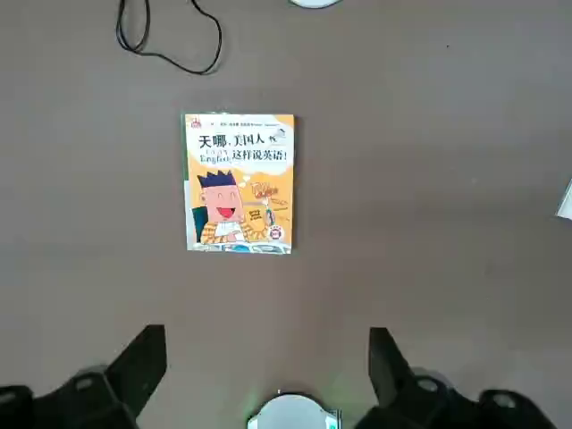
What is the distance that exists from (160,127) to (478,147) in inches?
21.46

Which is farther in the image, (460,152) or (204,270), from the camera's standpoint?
(204,270)

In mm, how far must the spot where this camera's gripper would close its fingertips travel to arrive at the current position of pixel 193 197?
484

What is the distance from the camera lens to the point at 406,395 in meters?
0.093

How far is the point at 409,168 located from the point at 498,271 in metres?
0.263

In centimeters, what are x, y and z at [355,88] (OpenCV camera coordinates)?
(11.1, -21.6, 56.6)

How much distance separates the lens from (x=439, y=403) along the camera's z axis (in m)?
0.088

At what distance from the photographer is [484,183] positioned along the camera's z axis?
23.59 inches

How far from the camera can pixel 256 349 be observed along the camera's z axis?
70.9 cm

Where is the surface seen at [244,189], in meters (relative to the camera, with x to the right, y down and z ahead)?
(-0.074, -0.051, 0.596)

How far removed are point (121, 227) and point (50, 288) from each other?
208 mm

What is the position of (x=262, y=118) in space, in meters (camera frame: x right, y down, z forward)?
(-0.041, -0.164, 0.562)

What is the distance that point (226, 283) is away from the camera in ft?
2.201

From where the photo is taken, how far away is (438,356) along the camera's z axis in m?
0.696

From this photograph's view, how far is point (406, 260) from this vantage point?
0.643 m

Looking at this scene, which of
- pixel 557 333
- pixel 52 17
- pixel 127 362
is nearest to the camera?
pixel 127 362

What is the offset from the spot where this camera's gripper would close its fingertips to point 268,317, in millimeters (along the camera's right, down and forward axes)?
(-30, 144, 531)

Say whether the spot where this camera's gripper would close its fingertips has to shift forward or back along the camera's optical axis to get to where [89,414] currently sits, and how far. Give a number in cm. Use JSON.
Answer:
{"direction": "back", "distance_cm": 7.8}

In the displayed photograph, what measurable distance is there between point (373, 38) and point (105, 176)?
51.6 cm

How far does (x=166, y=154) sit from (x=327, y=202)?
29.7cm

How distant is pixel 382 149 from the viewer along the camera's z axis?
1.938 ft

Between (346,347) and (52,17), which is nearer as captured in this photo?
(52,17)

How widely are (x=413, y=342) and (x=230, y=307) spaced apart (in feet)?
1.220

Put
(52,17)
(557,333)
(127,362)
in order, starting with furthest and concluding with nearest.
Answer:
1. (557,333)
2. (52,17)
3. (127,362)

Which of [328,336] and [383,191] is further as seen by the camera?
[328,336]

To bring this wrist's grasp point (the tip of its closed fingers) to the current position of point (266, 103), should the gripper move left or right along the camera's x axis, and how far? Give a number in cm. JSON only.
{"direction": "left", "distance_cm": 2.7}

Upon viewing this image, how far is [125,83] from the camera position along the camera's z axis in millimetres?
582
